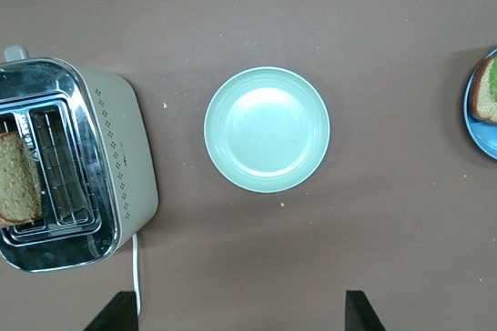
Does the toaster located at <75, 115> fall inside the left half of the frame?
yes
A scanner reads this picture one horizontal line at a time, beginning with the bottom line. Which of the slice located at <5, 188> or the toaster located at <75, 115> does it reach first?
the slice
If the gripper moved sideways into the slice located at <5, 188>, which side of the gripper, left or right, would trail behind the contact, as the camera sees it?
right
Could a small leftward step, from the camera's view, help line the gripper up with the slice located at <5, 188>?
yes
